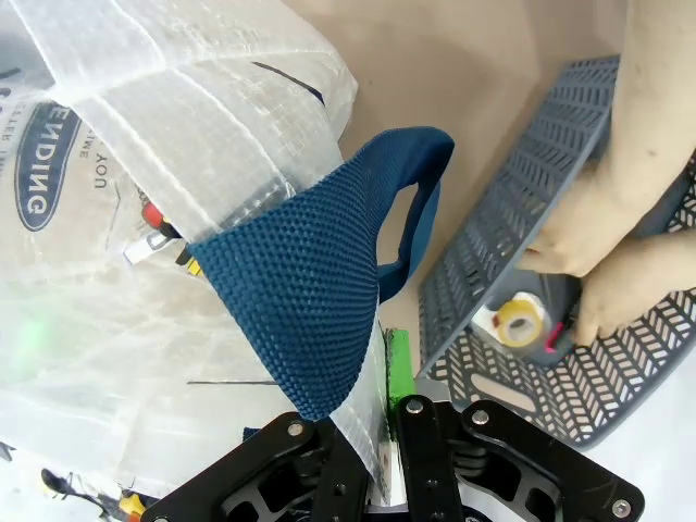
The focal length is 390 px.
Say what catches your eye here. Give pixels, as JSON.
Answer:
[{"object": "navy handle", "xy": [317, 283]}, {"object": "yellow tape roll", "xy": [521, 320]}]

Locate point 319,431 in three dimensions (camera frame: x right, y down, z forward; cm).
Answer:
(-0.8, 4.2, 9.6)

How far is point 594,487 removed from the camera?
0.065 meters

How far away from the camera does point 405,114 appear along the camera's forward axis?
318 millimetres

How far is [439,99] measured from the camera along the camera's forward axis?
31.1 centimetres

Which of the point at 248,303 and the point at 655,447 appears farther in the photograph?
the point at 655,447

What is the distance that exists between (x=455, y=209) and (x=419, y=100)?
0.345 feet

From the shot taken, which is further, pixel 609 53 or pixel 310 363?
pixel 609 53

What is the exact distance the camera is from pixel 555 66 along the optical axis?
0.286m

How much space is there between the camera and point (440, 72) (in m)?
0.300

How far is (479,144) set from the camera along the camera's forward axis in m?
0.326

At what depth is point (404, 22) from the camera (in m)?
0.281

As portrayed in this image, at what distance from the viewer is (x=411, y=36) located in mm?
286

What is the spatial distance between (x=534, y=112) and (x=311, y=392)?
0.336 meters

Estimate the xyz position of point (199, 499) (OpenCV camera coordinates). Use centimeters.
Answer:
(-3.3, 5.2, 7.3)

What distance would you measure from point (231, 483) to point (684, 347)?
0.350 m

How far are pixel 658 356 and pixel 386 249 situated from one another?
27.8 centimetres

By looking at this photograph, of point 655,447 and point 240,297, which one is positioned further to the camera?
point 655,447
